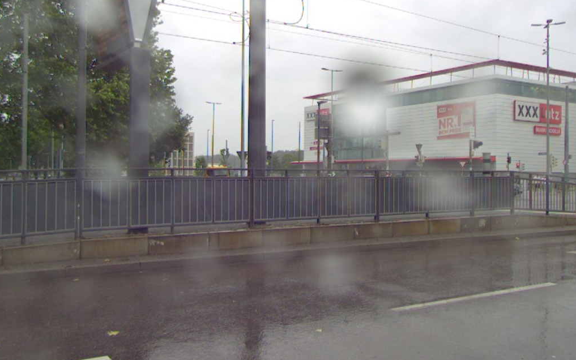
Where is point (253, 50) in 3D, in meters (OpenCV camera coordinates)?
(-0.63, -2.22, 9.83)

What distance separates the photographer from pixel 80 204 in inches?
297

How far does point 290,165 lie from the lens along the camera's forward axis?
9763mm

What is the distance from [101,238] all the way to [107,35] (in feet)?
10.8

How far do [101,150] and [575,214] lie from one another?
29.9m

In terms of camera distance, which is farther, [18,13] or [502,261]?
[502,261]

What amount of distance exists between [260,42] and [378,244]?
4.04 m

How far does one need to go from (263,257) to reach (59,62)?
2929cm

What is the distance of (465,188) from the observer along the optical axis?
493 inches

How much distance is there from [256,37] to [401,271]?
523cm

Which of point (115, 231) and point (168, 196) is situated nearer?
point (115, 231)

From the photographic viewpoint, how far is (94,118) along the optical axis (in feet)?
114

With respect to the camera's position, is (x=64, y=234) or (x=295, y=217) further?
(x=295, y=217)

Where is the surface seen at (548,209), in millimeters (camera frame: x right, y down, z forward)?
(6651, 714, 14957)

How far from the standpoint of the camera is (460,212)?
482 inches

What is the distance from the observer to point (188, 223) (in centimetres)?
862

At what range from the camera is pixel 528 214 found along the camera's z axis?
44.8ft

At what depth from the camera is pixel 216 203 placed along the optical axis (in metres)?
8.93

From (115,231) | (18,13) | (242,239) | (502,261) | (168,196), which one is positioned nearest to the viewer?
(18,13)

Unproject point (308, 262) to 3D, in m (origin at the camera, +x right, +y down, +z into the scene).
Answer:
(0.35, 1.37, 9.73)

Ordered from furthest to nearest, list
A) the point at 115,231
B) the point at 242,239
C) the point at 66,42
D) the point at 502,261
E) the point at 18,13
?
the point at 66,42
the point at 502,261
the point at 242,239
the point at 115,231
the point at 18,13

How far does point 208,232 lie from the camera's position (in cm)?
864

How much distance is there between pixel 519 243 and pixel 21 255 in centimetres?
1083
